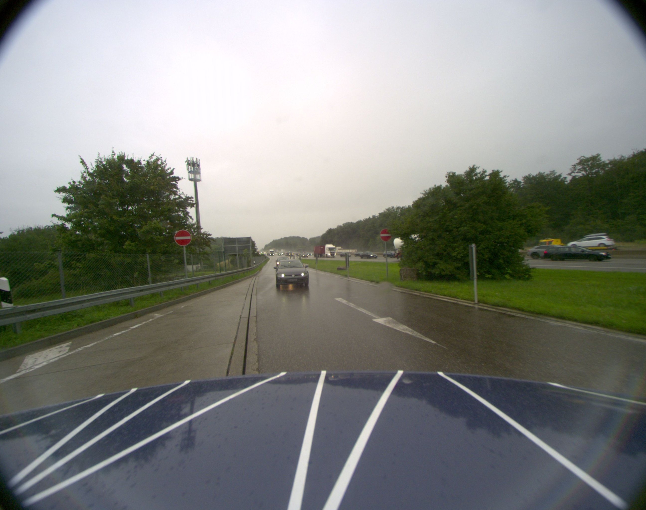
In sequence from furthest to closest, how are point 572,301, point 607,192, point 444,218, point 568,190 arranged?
point 568,190 > point 607,192 > point 444,218 > point 572,301

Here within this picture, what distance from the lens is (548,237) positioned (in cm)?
6360

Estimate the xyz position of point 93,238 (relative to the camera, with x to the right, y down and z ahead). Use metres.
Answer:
(-13.03, -1.09, 12.82)

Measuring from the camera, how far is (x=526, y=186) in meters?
80.0

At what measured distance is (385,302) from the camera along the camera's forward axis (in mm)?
7676

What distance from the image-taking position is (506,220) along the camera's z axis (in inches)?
394

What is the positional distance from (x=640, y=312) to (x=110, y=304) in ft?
43.5

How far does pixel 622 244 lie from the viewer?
31052 mm

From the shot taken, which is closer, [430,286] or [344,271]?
[430,286]

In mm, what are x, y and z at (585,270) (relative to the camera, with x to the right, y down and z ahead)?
(16249, 812, 14128)

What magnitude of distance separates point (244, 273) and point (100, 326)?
14636 millimetres

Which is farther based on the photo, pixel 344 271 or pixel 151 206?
pixel 344 271

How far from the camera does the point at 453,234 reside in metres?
10.1

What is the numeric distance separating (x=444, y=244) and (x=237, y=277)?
14616 mm

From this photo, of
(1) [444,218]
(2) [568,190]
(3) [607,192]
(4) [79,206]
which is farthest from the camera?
(2) [568,190]

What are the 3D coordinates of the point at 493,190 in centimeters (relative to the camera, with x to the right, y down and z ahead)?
(702, -276, 941)

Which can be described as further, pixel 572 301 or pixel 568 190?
pixel 568 190

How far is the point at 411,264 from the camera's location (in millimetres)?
12083

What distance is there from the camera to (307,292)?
34.9ft

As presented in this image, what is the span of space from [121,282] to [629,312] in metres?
20.9

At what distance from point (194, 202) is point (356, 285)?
13748mm

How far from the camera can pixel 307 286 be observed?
39.7 feet

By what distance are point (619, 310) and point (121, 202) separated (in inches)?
834
